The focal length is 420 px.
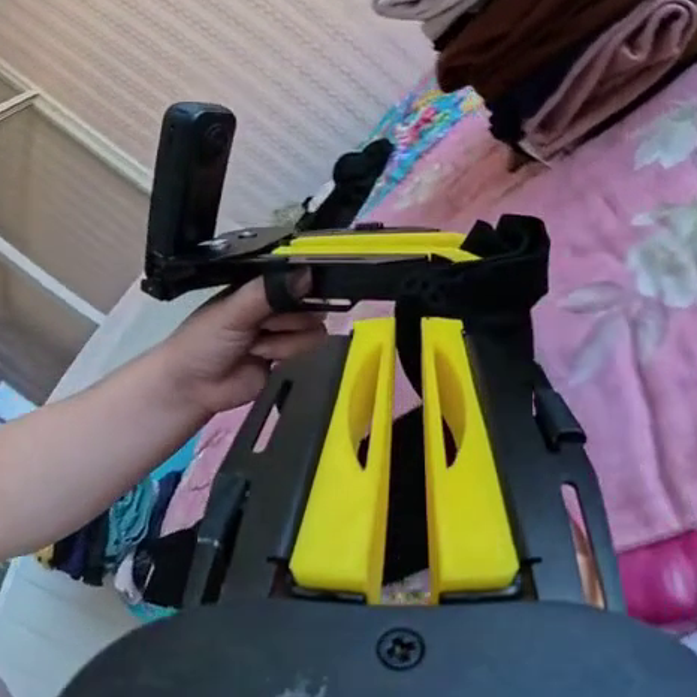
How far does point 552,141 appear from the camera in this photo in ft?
1.374

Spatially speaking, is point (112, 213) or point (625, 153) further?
point (112, 213)

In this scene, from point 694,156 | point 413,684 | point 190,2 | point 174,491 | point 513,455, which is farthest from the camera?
point 190,2

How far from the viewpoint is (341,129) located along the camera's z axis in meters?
2.029

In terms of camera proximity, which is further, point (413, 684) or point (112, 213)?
point (112, 213)

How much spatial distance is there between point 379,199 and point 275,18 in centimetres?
140.2

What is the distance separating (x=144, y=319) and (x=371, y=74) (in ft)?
5.234

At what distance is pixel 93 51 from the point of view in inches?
70.52

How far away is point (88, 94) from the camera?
6.539 ft

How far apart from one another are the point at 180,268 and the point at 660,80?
0.521 metres

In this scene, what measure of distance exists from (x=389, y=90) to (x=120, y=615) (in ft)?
8.564

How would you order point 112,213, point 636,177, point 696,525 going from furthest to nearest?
point 112,213
point 636,177
point 696,525

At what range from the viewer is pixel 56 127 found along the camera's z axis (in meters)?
2.125

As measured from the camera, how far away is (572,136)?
0.399 m

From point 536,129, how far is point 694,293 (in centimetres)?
30.4

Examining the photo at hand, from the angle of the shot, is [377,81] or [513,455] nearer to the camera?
[513,455]

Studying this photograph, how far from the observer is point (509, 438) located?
0.078 meters

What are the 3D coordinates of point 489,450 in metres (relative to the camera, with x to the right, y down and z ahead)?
(0.027, 0.020, 0.077)

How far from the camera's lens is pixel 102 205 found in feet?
8.219

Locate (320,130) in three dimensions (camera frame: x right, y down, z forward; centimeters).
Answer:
(-17.3, -114.2, 205.2)

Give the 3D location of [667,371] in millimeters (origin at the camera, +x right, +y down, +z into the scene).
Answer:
(194, 17, 210)

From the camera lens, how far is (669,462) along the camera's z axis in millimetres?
189

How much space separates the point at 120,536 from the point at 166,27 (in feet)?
7.454
